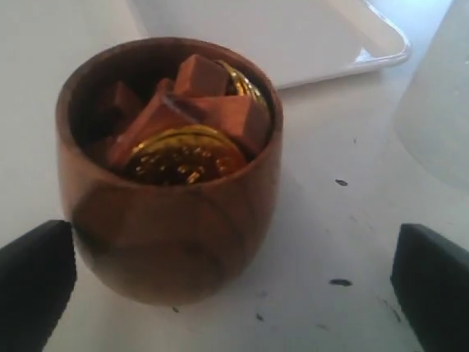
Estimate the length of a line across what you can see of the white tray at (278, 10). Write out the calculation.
True size ≈ 19.0 cm
Edges: (137, 22), (390, 22)
Size in pixels = 390 − 137 = 253 px
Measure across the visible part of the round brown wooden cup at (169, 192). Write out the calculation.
True size ≈ 8.8 cm
Edges: (169, 38), (169, 303)
Size in pixels = 303 − 38 = 265 px
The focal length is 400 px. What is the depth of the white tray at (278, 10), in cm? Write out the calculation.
Distance from the camera = focal length × true size ÷ size in pixels = 400 × 19.0 ÷ 253 = 30.0 cm
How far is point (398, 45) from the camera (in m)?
0.296
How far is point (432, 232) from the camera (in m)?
0.109
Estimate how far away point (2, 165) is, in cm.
19.0
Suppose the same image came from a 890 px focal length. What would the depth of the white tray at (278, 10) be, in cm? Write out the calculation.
Distance from the camera = focal length × true size ÷ size in pixels = 890 × 19.0 ÷ 253 = 66.8 cm
